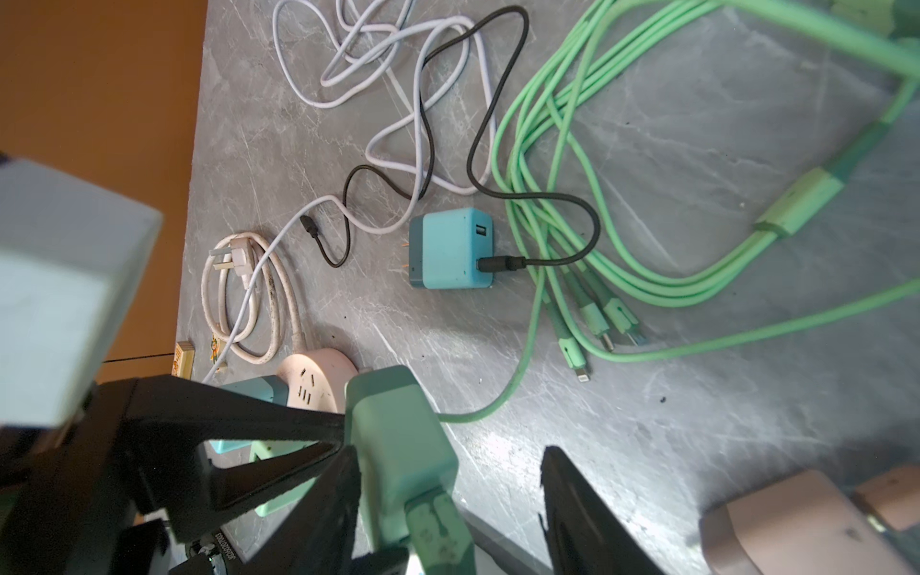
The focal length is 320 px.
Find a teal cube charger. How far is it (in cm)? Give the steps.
Position in the image: (448, 236)
Edges: (409, 248), (493, 248)
Size in pixels = 493 - 409 = 84 px
True size ≈ 4.9 cm
Distance from the camera = focal length × true size / size in pixels = 320 × 4.9 / 84 = 18.7 cm
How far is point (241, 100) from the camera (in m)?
0.394
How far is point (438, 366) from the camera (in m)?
0.210
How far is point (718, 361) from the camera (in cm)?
13.0
